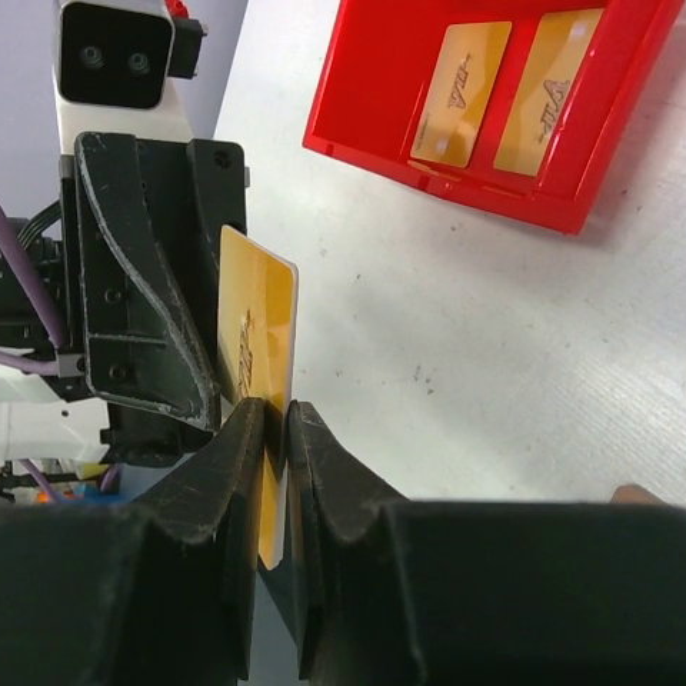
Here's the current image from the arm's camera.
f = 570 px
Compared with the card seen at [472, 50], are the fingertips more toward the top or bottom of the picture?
bottom

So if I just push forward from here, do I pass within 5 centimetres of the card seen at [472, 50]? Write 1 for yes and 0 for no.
0

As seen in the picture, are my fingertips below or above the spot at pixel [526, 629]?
above

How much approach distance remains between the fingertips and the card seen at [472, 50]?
280 millimetres

